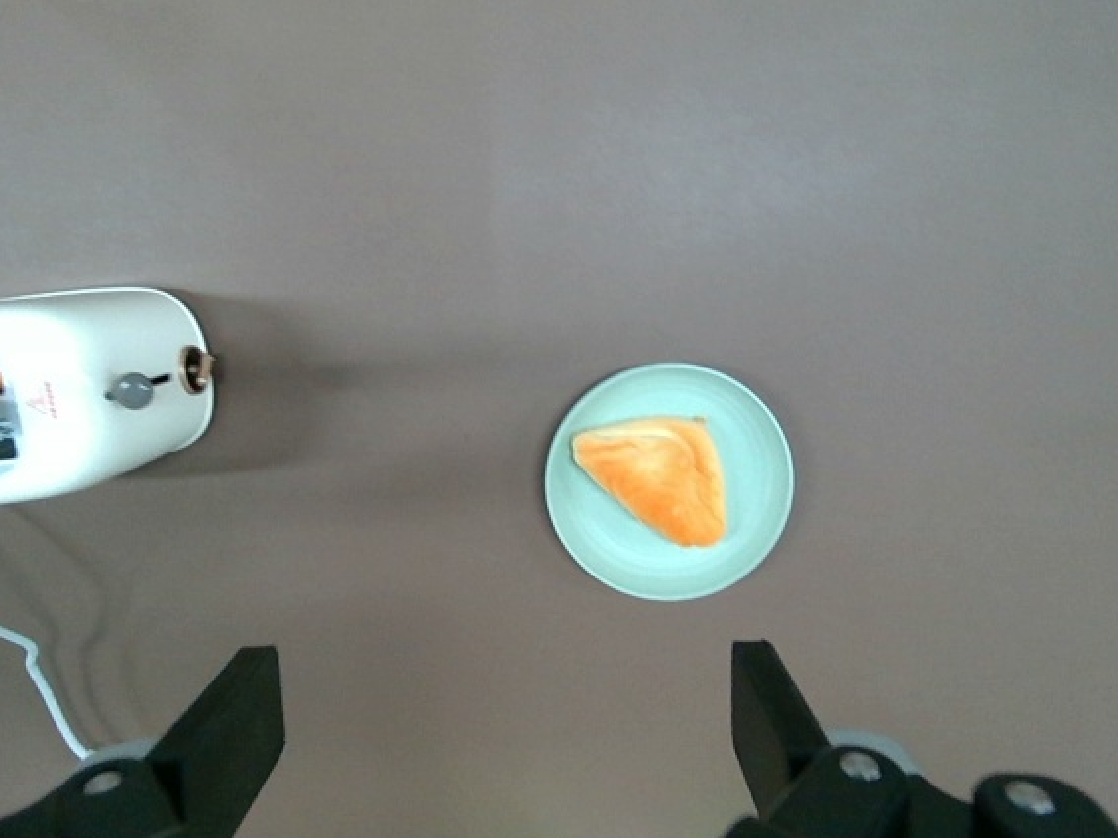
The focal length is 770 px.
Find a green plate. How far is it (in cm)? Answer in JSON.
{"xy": [613, 545], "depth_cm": 63.9}
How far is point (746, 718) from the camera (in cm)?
13.0
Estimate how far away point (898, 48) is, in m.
0.580
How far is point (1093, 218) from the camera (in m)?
0.596
